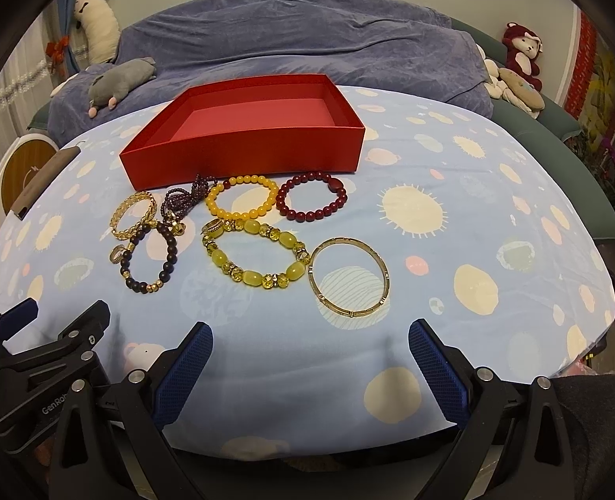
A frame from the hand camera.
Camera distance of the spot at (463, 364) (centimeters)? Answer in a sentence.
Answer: The spot at (463, 364) has a depth from the camera of 7.0 centimeters.
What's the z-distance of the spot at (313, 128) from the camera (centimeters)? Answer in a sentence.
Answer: Looking through the camera, the spot at (313, 128) is about 18.8 centimeters away.
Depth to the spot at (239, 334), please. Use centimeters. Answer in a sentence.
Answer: The depth of the spot at (239, 334) is 13.7 centimeters.
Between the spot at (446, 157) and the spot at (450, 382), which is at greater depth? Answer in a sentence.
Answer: Of the spot at (446, 157) and the spot at (450, 382), the more distant from the viewpoint is the spot at (446, 157).
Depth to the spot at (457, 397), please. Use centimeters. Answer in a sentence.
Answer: The distance between the lens and the spot at (457, 397) is 5.9 centimeters.
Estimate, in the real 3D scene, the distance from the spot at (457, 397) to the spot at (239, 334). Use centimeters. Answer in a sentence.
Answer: The segment joining the spot at (457, 397) and the spot at (239, 334) has a length of 12.0 centimeters.
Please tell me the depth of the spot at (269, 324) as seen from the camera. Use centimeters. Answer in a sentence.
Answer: The camera sees the spot at (269, 324) at a depth of 14.2 centimeters.
